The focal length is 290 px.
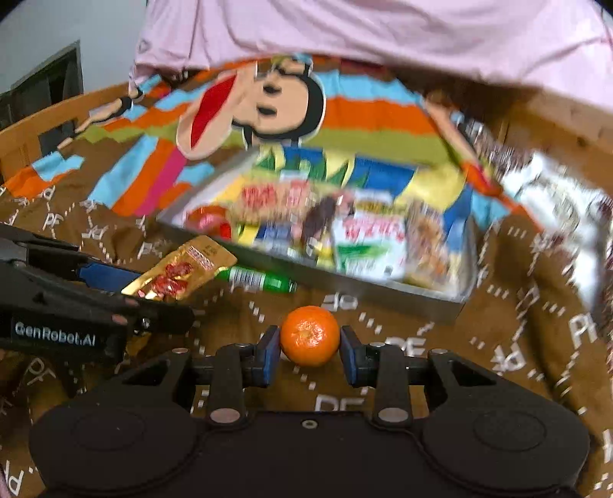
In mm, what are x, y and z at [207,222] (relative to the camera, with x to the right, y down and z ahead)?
(-100, -41, 267)

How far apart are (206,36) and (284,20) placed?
268 millimetres

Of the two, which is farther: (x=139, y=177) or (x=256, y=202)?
(x=139, y=177)

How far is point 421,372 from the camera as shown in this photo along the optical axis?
0.283ft

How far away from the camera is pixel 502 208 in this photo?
0.990ft

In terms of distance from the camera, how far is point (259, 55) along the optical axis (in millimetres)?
608

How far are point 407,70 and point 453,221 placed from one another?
0.52m

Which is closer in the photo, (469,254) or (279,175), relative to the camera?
(469,254)

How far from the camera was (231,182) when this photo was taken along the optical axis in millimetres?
429

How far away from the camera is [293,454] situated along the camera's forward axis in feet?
0.15

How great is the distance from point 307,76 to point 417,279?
55.4 cm

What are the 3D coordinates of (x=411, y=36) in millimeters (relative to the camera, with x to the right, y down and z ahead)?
(241, -543, 489)

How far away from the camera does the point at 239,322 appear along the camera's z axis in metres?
0.23

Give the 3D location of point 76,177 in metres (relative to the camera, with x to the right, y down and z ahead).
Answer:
(-0.371, -0.139, 0.326)

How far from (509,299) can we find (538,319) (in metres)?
0.05

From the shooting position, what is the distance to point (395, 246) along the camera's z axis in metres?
0.29

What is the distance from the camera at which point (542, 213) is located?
290 millimetres

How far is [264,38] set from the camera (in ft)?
1.95

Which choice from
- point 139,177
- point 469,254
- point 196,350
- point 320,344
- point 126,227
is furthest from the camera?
point 139,177

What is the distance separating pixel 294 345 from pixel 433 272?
0.528 feet

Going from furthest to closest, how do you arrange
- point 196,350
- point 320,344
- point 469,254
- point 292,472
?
point 469,254 → point 196,350 → point 320,344 → point 292,472

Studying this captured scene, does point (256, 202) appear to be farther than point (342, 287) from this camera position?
Yes

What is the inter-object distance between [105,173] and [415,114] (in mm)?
579
